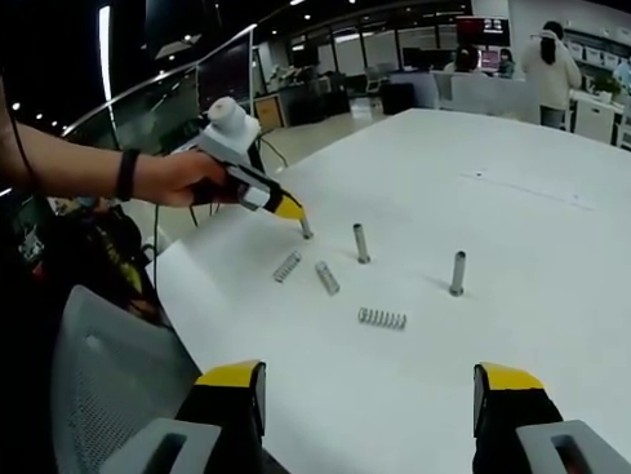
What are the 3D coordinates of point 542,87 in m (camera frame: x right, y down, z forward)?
(1.824, -1.332, 1.445)

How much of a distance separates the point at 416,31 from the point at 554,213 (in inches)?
232.45

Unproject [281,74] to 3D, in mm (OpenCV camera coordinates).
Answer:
(-810, -3282, 4848)

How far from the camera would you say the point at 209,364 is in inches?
11.51

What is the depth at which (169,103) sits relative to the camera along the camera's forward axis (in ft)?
15.881

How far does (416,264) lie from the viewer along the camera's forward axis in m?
0.337

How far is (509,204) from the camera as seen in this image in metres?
0.384

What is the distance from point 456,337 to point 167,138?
20.526 ft

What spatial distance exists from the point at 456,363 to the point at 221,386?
22.2 cm

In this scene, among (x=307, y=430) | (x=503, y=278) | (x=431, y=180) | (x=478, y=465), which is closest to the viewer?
(x=478, y=465)

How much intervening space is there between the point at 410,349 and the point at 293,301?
0.160 m

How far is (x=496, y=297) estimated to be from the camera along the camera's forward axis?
256 millimetres

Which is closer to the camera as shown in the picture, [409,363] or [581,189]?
[409,363]

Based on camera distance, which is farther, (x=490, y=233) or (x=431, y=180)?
(x=431, y=180)

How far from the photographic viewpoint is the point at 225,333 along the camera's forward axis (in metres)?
0.327

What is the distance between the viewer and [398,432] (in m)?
0.181

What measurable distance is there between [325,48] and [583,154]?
5.992 meters

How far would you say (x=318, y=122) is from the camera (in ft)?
15.967

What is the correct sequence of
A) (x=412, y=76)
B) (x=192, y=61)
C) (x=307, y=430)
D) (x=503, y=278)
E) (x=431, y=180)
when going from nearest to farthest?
(x=307, y=430)
(x=503, y=278)
(x=431, y=180)
(x=412, y=76)
(x=192, y=61)

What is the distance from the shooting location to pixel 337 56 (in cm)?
503.1

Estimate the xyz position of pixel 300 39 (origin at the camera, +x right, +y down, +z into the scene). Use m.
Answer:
(-0.557, -4.395, 4.971)

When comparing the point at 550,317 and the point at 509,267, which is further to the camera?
the point at 509,267

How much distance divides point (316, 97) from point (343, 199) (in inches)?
192.85
